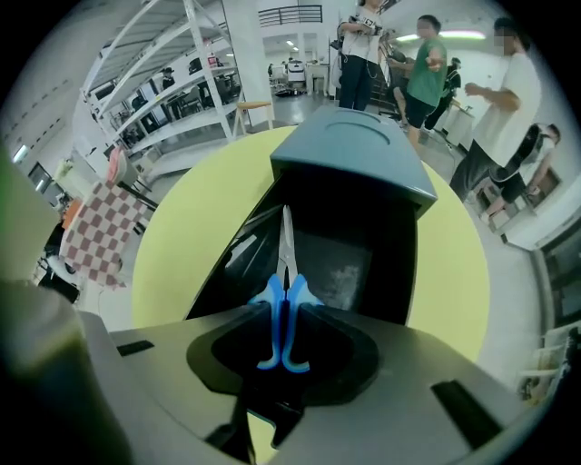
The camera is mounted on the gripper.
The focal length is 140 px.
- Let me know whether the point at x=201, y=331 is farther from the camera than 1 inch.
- yes
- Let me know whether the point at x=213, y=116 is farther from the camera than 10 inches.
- yes
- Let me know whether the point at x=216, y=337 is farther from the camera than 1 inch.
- yes
